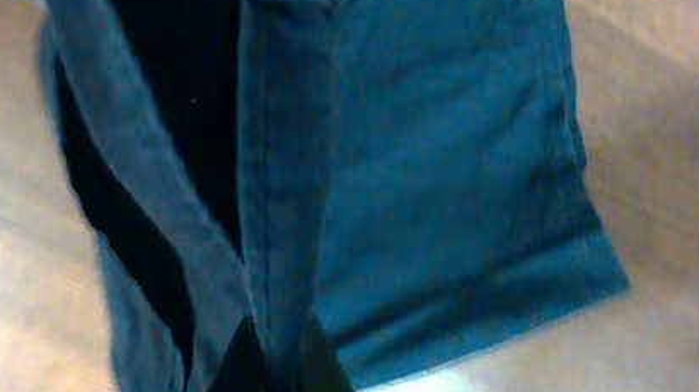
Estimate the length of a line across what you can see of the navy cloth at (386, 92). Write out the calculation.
Real size ≈ 30.0 cm
Edges: (64, 147), (570, 62)
Size in the image = √((570 - 64)² + (147 - 62)²) = 513 px
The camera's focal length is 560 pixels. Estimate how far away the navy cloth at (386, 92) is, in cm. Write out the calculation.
Depth = focal length × real size / size in the image = 560 × 30.0 / 513 = 32.7 cm
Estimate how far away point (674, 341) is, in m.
0.355
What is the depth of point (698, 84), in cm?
33.4
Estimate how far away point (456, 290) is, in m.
0.339
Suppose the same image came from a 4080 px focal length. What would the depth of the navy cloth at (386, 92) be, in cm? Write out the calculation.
Depth = focal length × real size / size in the image = 4080 × 30.0 / 513 = 238.6 cm
